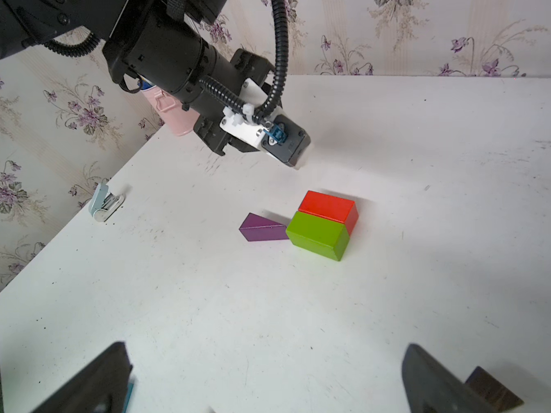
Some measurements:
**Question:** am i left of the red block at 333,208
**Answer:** Yes

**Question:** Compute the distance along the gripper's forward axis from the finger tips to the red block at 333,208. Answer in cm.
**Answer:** 21.0 centimetres

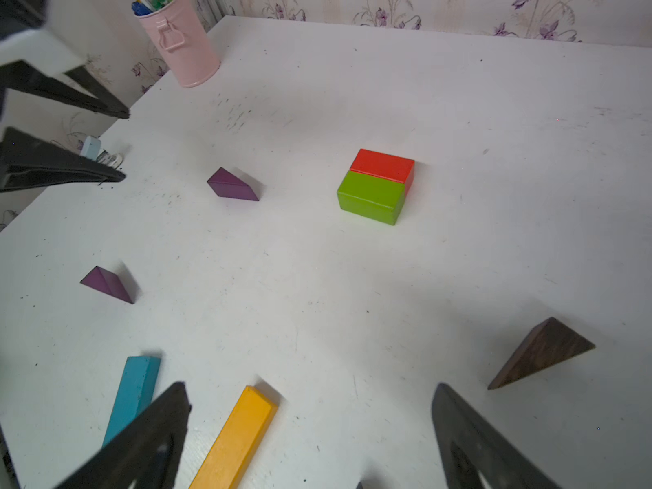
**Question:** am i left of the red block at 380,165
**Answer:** Yes

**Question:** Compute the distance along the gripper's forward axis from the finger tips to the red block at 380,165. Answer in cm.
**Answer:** 22.1 centimetres

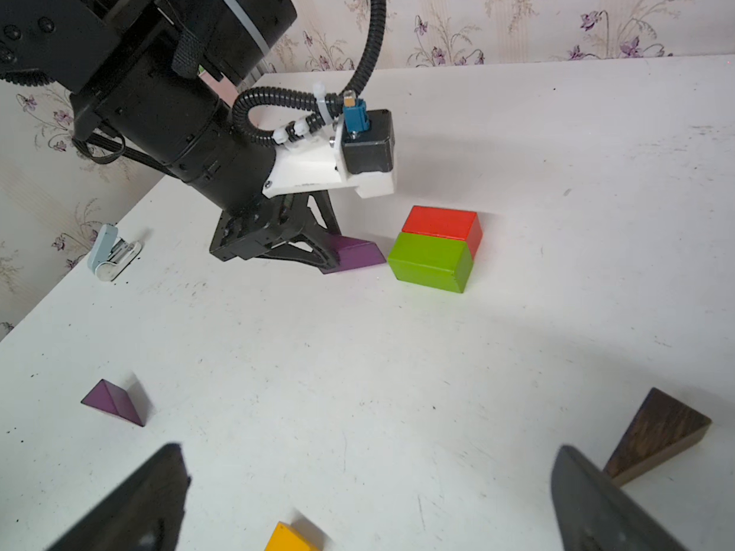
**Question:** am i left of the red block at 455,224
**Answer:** Yes

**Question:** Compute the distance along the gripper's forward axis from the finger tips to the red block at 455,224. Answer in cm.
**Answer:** 23.5 centimetres

